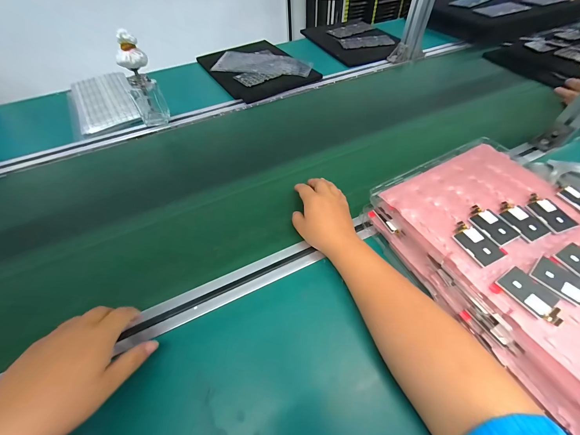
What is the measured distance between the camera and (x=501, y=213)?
1.060ft

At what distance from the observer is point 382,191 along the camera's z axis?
36.2 cm

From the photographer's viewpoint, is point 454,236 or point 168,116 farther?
point 168,116

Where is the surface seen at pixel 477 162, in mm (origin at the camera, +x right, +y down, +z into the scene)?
(293, -85, 389)

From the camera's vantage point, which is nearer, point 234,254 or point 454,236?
point 454,236

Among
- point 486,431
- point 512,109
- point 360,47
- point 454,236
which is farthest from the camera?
point 360,47

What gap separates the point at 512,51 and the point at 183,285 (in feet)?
3.44

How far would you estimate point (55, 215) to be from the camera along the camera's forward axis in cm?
53.4

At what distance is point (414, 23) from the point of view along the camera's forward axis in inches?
26.91

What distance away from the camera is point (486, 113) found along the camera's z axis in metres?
0.58

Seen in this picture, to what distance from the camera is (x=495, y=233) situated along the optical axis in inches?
12.02

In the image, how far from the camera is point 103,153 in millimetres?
562

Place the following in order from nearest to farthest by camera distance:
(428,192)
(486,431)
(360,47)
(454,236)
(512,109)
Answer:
(486,431), (454,236), (428,192), (512,109), (360,47)

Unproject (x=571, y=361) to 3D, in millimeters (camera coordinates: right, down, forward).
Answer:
(256, 131, 227)

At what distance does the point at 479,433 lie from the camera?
0.640 ft

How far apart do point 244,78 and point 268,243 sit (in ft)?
1.68

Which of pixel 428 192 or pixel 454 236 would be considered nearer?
pixel 454 236

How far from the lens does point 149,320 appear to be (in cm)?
30.9

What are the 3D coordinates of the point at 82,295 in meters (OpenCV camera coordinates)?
(-0.370, 0.139, 0.444)

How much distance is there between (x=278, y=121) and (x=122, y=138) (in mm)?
366

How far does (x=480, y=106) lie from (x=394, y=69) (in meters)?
0.27

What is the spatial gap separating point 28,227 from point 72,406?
487 millimetres

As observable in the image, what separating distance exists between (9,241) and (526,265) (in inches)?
32.47
